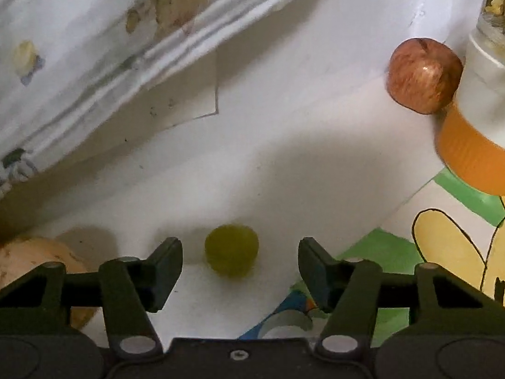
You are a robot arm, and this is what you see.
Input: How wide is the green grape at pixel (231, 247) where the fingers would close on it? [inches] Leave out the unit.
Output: 1.0
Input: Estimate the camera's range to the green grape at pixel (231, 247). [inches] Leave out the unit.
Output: 6.4
